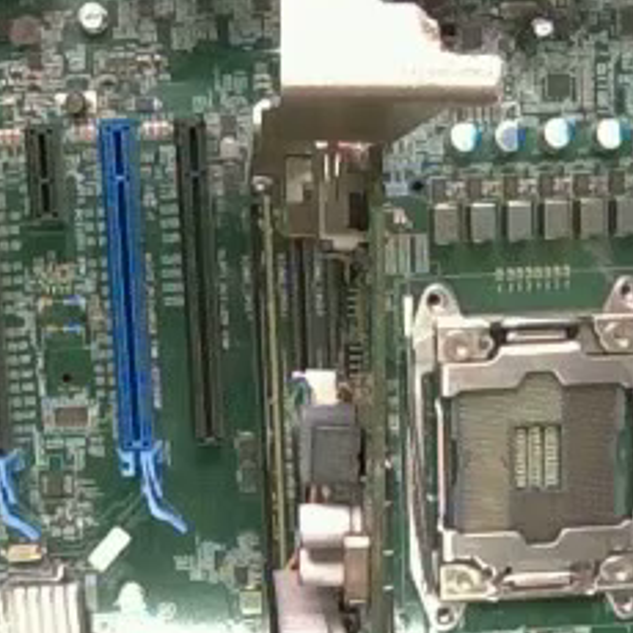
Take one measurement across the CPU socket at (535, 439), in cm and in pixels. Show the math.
Physical size ≈ 8.3 cm
Edges: (531, 314), (540, 595)
Size in pixels = √((540 - 531)² + (595 - 314)²) = 281 px
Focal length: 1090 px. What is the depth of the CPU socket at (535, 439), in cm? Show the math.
Distance = focal length × physical size / size in pixels = 1090 × 8.3 / 281 = 32.2 cm
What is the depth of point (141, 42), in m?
0.299
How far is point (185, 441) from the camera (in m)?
0.314
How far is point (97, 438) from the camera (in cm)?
31.3
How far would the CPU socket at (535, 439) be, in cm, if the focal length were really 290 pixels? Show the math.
Distance = focal length × physical size / size in pixels = 290 × 8.3 / 281 = 8.6 cm
